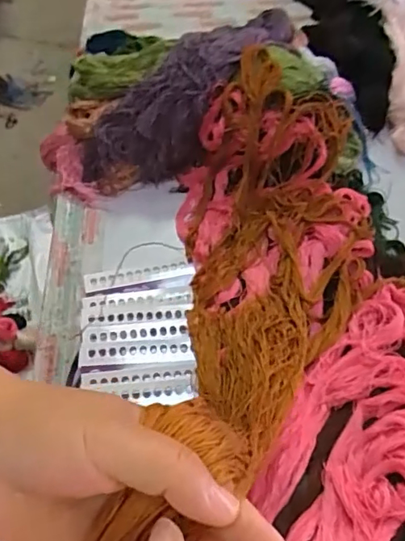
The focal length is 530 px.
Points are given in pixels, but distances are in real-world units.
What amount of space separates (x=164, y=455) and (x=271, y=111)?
0.665 m

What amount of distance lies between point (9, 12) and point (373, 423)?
6.700ft

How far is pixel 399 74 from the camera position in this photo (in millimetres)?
952

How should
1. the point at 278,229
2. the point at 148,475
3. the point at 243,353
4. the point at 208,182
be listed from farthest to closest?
the point at 208,182 → the point at 278,229 → the point at 243,353 → the point at 148,475

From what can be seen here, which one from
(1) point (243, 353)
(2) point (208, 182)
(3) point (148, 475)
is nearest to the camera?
(3) point (148, 475)

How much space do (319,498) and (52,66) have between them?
183.6cm

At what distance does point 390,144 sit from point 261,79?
26.2 centimetres

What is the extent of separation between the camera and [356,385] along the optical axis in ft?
2.150

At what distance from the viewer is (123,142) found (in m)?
0.827

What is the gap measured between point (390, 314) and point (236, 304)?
20.5 cm

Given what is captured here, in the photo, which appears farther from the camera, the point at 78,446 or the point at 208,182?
the point at 208,182

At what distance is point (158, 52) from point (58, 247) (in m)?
0.346

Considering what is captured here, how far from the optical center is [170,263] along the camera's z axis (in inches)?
31.86

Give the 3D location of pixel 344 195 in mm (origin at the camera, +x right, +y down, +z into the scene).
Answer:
(210, -112, 788)

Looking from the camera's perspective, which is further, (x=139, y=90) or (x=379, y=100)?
(x=379, y=100)

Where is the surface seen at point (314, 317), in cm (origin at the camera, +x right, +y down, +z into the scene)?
(15.0, 6.3, 70.9)

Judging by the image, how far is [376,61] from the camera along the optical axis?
950 millimetres

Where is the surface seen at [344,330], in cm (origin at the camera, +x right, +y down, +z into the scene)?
(18.8, 8.0, 70.3)

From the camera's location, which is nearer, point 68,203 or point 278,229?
point 278,229

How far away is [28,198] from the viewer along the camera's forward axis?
157.5 cm

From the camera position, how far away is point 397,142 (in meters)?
0.890

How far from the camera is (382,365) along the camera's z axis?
2.179ft

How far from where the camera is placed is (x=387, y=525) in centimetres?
55.1
